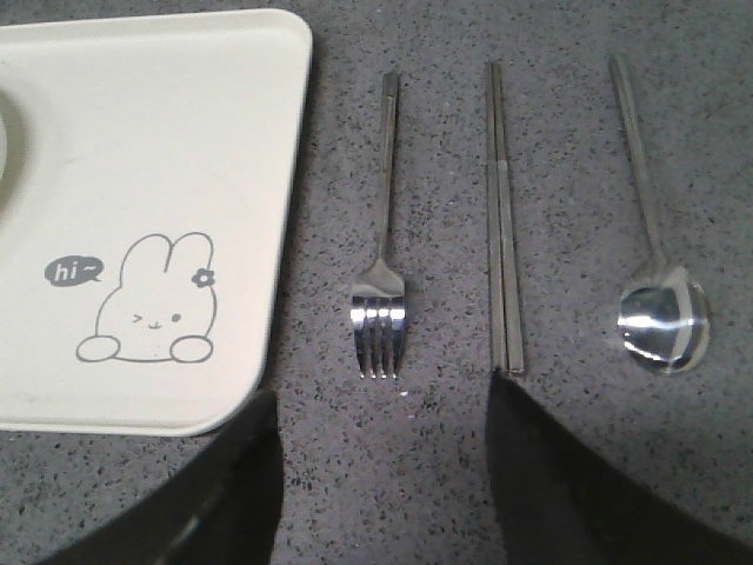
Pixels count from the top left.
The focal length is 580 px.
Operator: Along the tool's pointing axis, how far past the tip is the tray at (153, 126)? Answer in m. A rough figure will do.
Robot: Around 0.25 meters to go.
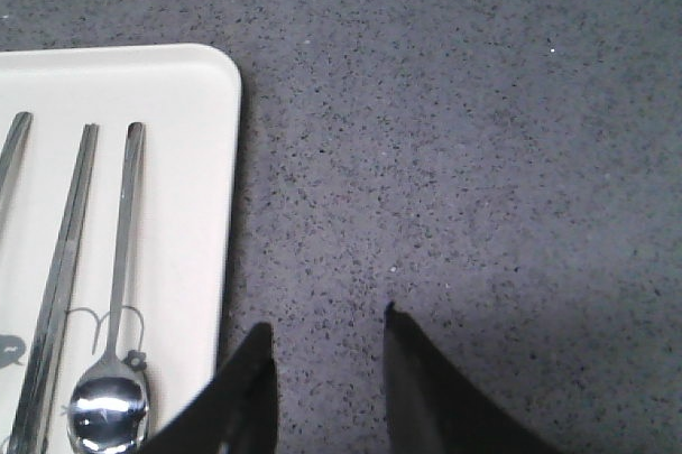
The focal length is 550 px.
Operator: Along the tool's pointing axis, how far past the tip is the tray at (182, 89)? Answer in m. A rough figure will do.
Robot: Around 0.24 meters to go.
